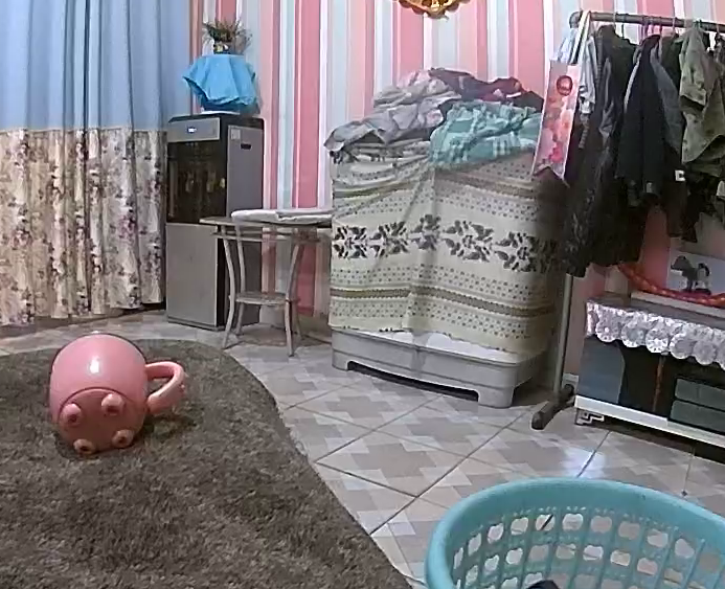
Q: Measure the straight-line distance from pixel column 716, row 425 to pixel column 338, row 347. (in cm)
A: About 141 cm.
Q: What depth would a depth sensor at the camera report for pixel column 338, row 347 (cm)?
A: About 247 cm.
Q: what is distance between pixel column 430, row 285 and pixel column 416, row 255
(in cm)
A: That's roughly 11 cm.
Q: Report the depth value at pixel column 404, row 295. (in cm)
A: 228 cm.
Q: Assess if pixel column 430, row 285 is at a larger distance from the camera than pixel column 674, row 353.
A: yes
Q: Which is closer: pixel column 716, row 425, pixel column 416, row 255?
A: I'd say pixel column 716, row 425.
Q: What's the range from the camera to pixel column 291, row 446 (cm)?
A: I'd say 48 cm.
